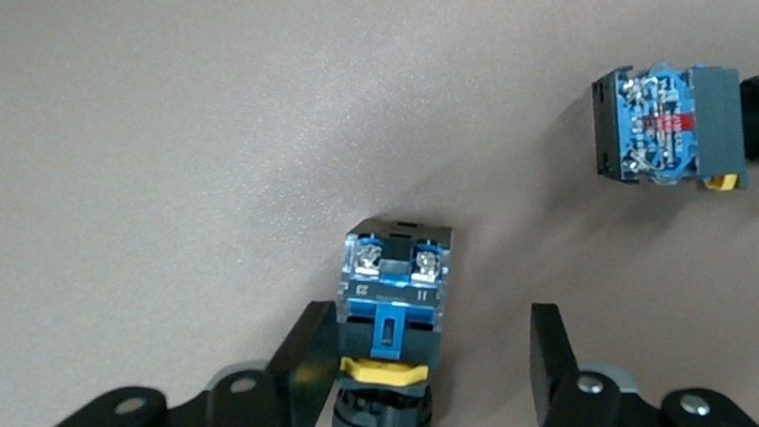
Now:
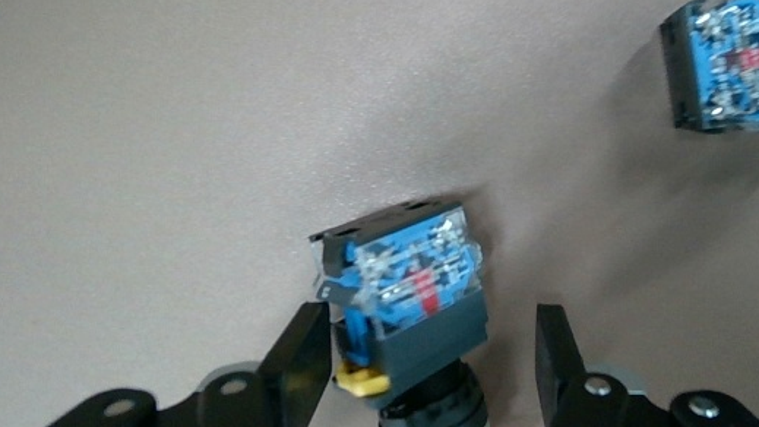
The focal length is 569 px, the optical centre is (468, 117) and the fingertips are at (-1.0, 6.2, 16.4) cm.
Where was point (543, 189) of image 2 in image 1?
[479, 219]
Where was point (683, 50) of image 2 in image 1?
[610, 109]
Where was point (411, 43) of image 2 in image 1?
[370, 75]
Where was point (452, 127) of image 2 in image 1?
[401, 156]
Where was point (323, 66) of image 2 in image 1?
[285, 88]
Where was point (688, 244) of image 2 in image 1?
[602, 278]
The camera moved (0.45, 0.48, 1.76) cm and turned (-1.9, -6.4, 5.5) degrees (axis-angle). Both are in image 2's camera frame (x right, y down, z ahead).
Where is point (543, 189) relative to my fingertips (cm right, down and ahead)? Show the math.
Same point in image 1: (479, 219)
Lens distortion: small
Corrected for the turn = (479, 219) rotated by (1.9, 6.4, -5.5) degrees = (552, 196)
Disparity in x = 552 - 543 = 9 px, too small to triangulate
Estimated depth ~ 17.2 cm
Right of the camera = (x - centre x) * depth / focal length = (543 - 468) * 17.2 / 569 = 2.3 cm
Down from the camera = (y - centre y) * depth / focal length = (189 - 117) * 17.2 / 569 = 2.2 cm
From the fingertips = (right, down, depth) - fingertips = (2.3, 2.2, 17.2) - (-1.0, 6.2, 16.4) = (3.3, -4.0, 0.8) cm
Between the fingers? no
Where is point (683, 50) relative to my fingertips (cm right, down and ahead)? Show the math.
Same point in image 1: (610, 109)
Lens distortion: small
Corrected for the turn = (610, 109) rotated by (1.9, 6.4, -5.5) degrees = (677, 72)
Disparity in y = 72 - 50 = 22 px
Pixels from centre = 72 - 117 = -45 px
Depth = (focal length * move down - pixels from centre * move ahead) / disparity = (569 * 0.48 - (-45) * 1.76) / 22 = (273.12 - (-79.2)) / 22 = 352.32 / 22 = 16.0 cm
Right of the camera = (x - centre x) * depth / focal length = (683 - 468) * 16.0 / 569 = 6.0 cm
Down from the camera = (y - centre y) * depth / focal length = (50 - 117) * 16.0 / 569 = -1.9 cm
From the fingertips = (right, down, depth) - fingertips = (6.0, -1.9, 16.0) - (-1.0, 6.2, 16.4) = (7.0, -8.1, -0.4) cm
Between the fingers? no
